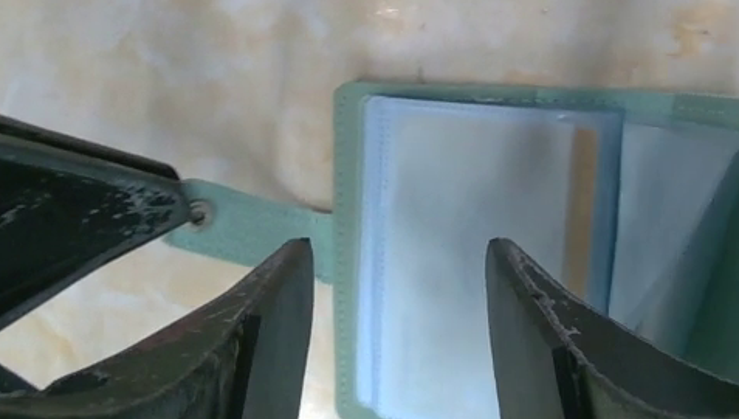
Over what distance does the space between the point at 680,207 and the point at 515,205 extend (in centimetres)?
4.1

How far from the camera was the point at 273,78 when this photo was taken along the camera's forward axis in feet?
0.694

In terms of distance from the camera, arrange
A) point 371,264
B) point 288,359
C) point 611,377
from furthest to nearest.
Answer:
point 371,264 > point 288,359 > point 611,377

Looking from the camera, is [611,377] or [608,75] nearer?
[611,377]

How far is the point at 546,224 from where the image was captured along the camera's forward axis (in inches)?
6.80

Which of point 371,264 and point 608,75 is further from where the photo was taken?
point 371,264

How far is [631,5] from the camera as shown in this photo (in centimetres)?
15.6

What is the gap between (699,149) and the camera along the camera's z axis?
155mm

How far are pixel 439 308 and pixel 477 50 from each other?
0.237 feet

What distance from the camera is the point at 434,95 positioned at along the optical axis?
0.186 m

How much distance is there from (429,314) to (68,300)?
165 millimetres

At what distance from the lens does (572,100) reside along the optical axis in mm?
168

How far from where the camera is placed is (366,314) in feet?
0.666

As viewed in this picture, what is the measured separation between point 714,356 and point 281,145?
138 millimetres

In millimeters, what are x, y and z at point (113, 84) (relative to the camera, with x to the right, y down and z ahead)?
(-92, -45, 245)

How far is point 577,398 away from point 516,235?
10.6 cm

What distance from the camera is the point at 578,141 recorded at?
16.6cm

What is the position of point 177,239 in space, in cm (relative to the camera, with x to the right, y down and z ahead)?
(-6.8, 1.0, 24.6)

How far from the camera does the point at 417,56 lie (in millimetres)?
186

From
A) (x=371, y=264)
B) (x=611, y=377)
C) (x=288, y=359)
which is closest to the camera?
(x=611, y=377)

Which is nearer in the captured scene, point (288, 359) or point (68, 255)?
point (288, 359)

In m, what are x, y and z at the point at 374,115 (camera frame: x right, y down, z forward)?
(0.002, -0.027, 0.190)

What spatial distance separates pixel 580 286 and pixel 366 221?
0.207ft
